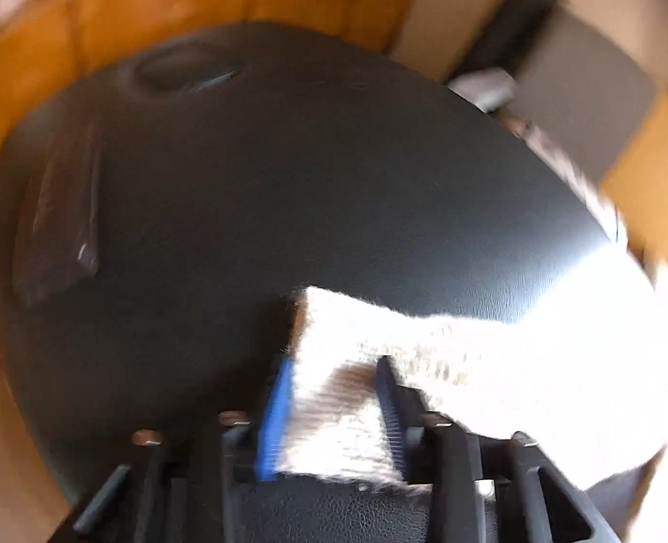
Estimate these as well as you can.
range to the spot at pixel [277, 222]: 157 mm.
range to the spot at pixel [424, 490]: 99 mm.
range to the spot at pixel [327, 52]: 314 mm.
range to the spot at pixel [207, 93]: 218 mm.
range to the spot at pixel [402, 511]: 93 mm.
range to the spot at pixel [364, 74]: 287 mm.
